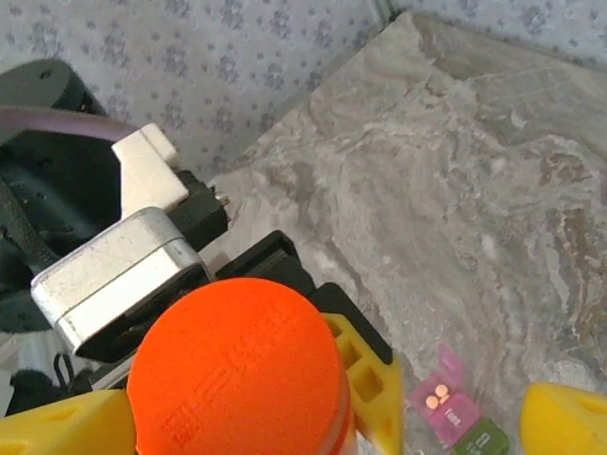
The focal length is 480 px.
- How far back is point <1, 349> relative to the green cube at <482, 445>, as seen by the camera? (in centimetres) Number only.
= 43.6
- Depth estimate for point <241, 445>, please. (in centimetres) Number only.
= 10.1
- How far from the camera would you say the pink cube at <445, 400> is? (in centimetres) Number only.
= 42.5
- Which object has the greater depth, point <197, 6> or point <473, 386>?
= point <197, 6>
